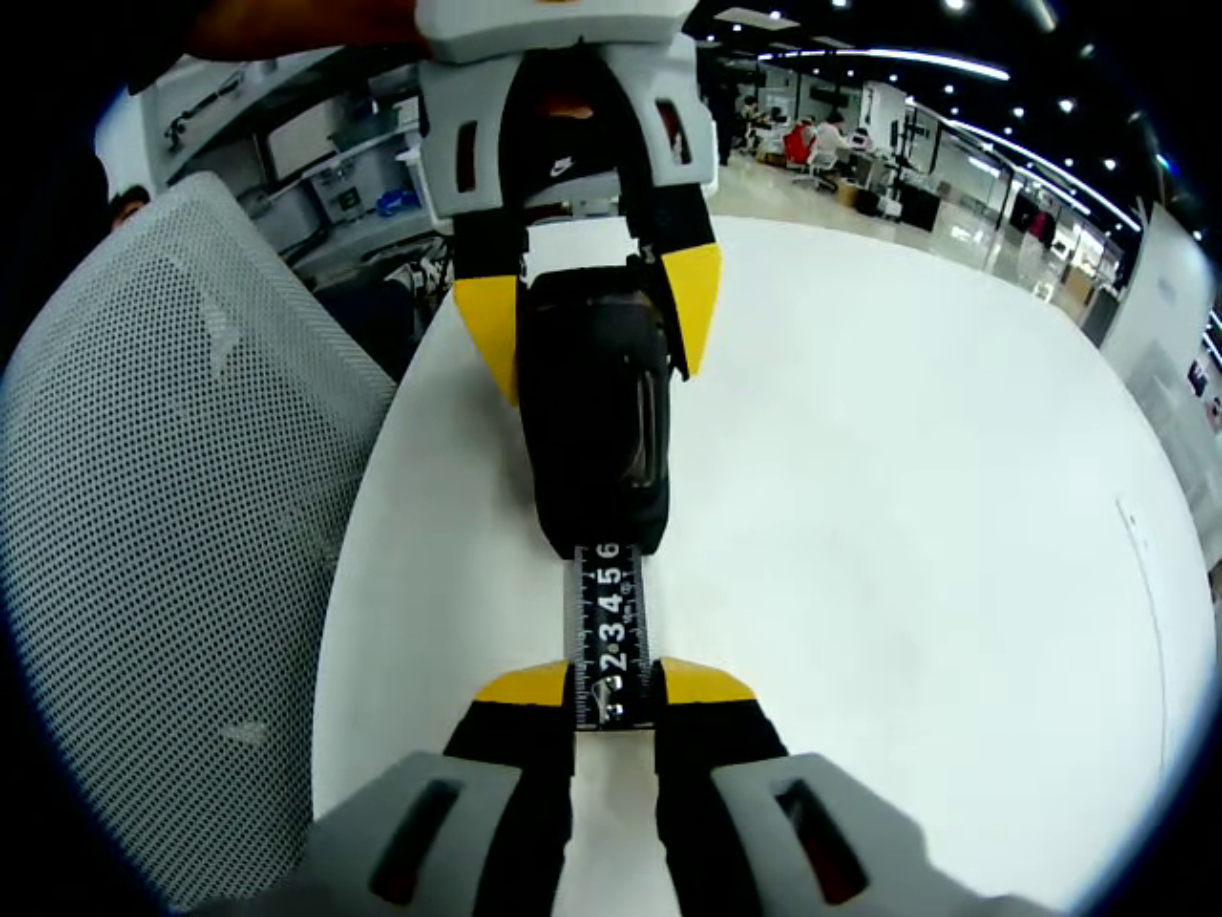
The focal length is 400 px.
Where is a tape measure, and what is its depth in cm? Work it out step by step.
Position in the image: (608, 629)
Edge pixels: (573, 636), (646, 636)
Apparent size = 646 - 573 = 73 px
Actual size ~ 2.2 cm
Depth = focal length * actual size / apparent size = 400 * 2.2 / 73 = 12.1 cm
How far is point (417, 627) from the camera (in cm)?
13.4
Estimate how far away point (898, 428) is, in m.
0.188
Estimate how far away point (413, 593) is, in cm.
14.3
